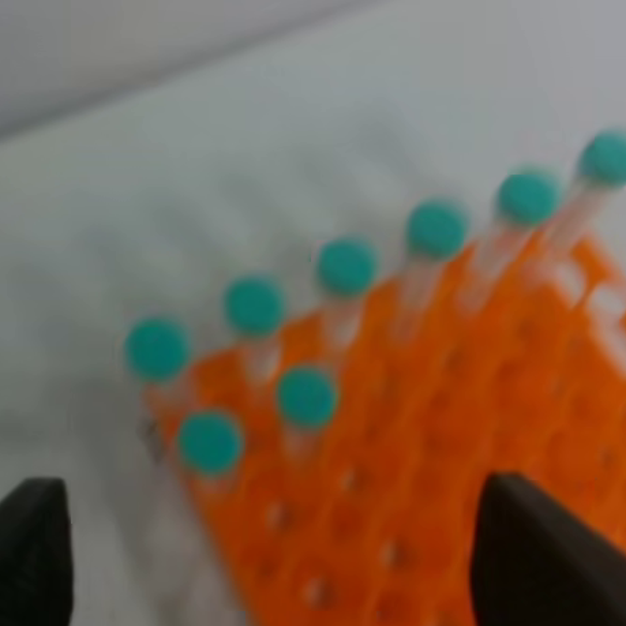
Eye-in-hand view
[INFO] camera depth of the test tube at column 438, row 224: 11.3 in
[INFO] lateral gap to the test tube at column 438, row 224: Right: 2.4 in
